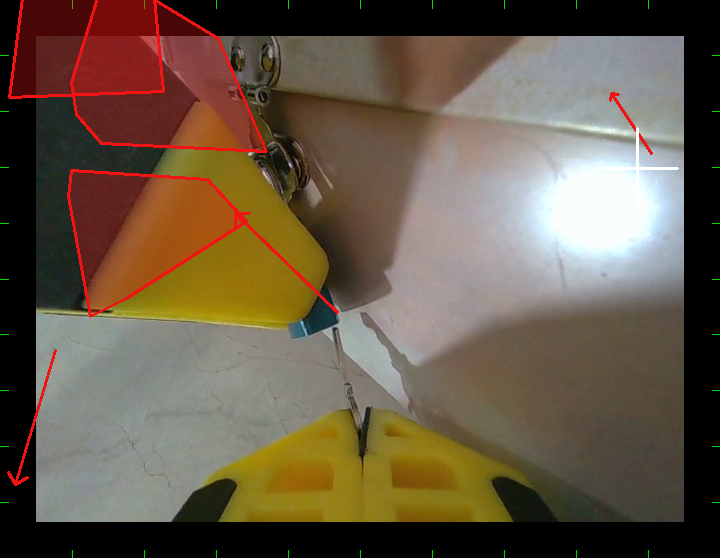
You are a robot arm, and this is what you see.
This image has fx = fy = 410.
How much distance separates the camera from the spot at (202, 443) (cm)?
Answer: around 22.9cm
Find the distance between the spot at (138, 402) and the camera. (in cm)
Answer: around 27.6cm
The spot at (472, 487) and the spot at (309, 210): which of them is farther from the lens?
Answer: the spot at (309, 210)
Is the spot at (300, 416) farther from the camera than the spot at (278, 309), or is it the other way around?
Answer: the spot at (300, 416)
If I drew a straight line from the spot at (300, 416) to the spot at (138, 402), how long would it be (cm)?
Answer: around 14.0cm
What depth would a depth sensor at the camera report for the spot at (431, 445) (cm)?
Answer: around 7.4cm
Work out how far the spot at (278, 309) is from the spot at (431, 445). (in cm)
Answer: around 3.8cm
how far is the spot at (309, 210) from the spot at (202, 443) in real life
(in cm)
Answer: around 18.7cm
